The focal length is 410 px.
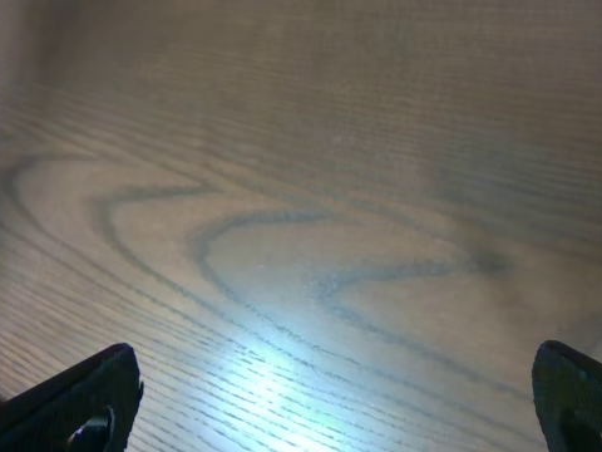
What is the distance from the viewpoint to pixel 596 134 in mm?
210

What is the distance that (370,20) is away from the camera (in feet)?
0.88

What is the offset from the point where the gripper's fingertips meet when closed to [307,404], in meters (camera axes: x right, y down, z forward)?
(-0.002, 0.073, 0.150)

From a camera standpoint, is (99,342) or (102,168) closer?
(99,342)

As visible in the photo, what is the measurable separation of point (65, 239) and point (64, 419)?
296 mm

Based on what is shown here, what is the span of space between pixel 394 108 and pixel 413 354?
0.492 ft

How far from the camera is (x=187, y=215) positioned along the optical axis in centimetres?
29.7

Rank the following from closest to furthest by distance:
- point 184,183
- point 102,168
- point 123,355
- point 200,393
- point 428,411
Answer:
point 123,355 < point 428,411 < point 200,393 < point 184,183 < point 102,168

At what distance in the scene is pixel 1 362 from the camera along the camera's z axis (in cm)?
33.9

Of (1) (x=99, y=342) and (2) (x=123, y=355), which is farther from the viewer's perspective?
(1) (x=99, y=342)

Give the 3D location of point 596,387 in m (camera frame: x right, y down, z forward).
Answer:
(0.051, 0.028, 0.067)

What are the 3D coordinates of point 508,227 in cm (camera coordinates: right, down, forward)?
(11.6, 0.1, 21.9)

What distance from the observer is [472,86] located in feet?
0.78

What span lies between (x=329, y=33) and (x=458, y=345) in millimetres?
219

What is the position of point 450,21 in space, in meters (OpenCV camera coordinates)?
(0.095, -0.129, 0.249)

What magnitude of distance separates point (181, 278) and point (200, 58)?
166 millimetres

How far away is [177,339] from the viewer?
0.933ft

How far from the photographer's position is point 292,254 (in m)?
0.26

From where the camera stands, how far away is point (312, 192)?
26.5 centimetres

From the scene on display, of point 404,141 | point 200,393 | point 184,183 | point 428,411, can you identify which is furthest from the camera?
point 184,183

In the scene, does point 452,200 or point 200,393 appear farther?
point 200,393

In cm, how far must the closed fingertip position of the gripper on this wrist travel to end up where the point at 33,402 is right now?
5.7

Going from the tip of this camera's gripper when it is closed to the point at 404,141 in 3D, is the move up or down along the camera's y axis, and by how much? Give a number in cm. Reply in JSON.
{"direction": "up", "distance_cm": 8.7}

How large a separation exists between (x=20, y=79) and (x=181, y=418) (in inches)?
13.04

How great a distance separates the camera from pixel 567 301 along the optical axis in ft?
0.67

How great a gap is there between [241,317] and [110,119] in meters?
0.20

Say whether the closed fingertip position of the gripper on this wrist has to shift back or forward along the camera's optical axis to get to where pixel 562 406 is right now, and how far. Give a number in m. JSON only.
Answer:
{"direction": "back", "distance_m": 0.020}
